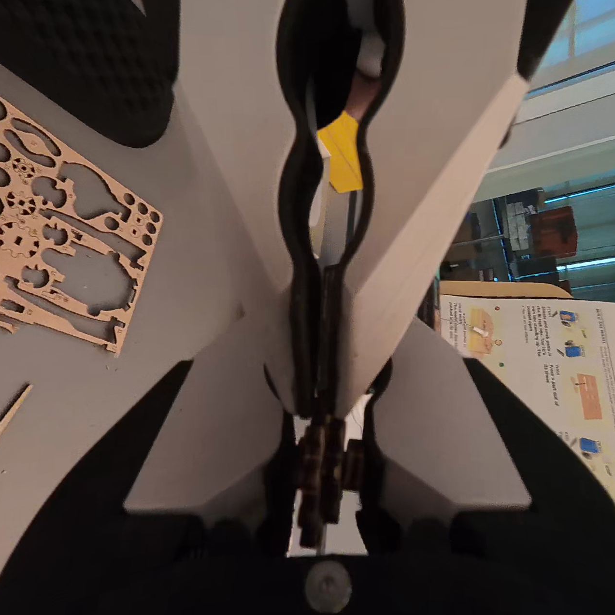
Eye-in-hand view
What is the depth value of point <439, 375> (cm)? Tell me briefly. The range from the camera to point <439, 375> is 8.7 centimeters.
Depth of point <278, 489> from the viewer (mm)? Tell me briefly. Point <278, 489> lies at roughly 73 millimeters from the camera.
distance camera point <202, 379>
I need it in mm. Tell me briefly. Point <202, 379> appears at a camera distance of 91 millimeters.
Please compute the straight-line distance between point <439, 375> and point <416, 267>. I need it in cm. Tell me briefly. In the real scene, point <439, 375> and point <416, 267> are separated by 3.4 centimeters, point to point.
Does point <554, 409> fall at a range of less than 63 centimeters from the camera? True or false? True.
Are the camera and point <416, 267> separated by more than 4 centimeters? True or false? True.
